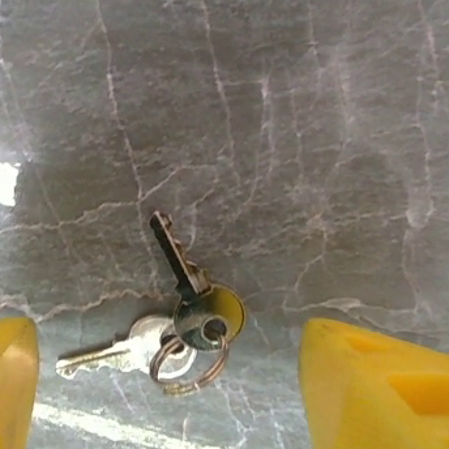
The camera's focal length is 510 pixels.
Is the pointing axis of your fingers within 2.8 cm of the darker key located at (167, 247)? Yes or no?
yes
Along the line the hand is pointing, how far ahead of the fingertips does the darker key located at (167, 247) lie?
~1.0 cm
